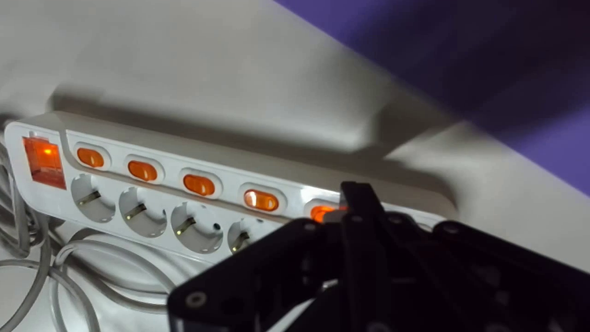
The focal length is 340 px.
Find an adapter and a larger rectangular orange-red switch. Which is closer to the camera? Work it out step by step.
Adapter: at (230, 184), depth: about 21.1 cm
Larger rectangular orange-red switch: at (44, 162), depth: about 24.0 cm
Comparison: 21.1 < 24.0
Answer: adapter
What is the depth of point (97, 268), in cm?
32.7
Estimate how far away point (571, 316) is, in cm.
8.8
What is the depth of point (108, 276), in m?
0.328
